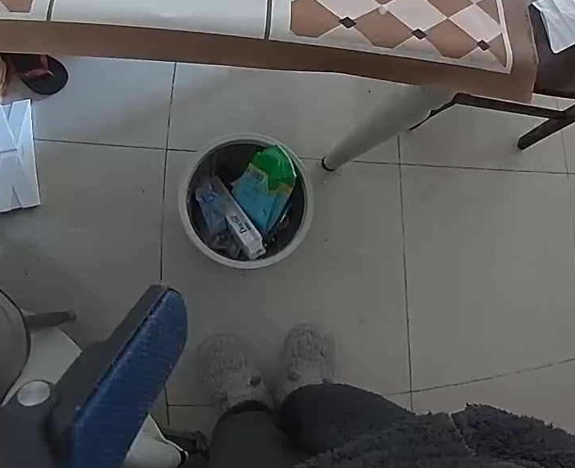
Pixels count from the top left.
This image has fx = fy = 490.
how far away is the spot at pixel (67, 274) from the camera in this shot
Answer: 1068 mm.
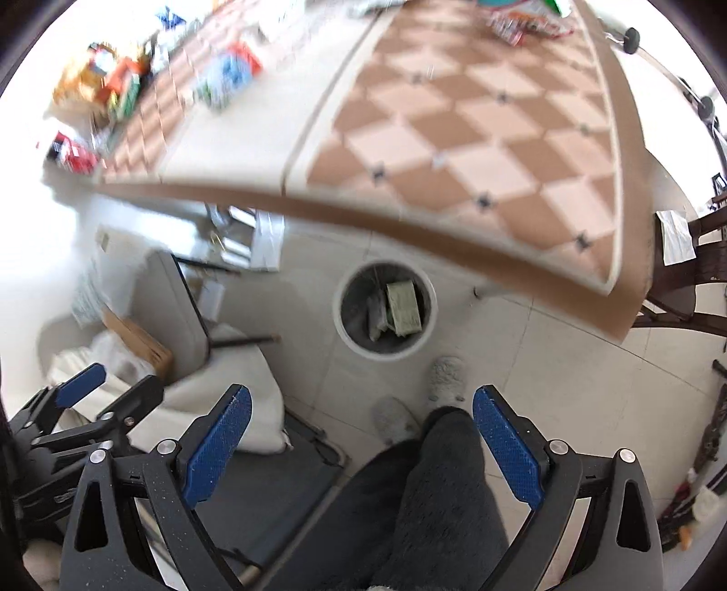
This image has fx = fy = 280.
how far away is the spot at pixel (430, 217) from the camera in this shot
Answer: 192 mm.
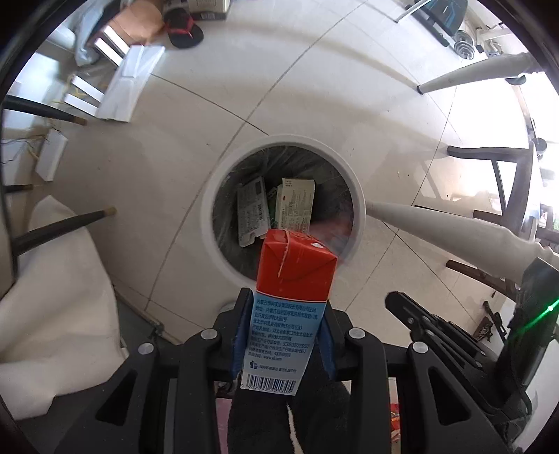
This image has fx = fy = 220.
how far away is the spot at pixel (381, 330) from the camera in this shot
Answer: 776 mm.
